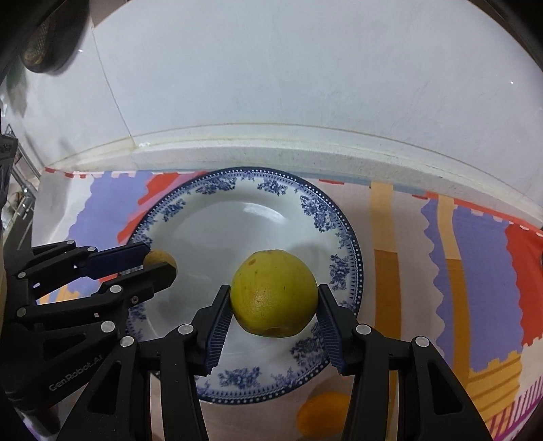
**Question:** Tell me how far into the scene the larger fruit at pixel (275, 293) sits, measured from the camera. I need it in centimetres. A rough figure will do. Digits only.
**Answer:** 10

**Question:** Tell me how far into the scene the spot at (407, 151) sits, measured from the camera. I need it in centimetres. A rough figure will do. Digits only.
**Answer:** 17

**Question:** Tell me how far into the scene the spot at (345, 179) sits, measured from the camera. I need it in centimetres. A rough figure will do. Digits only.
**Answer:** 20

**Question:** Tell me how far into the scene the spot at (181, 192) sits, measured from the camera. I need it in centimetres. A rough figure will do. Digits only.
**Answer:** 21

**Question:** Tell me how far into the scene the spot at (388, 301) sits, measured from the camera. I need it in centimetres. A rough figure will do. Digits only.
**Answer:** 15

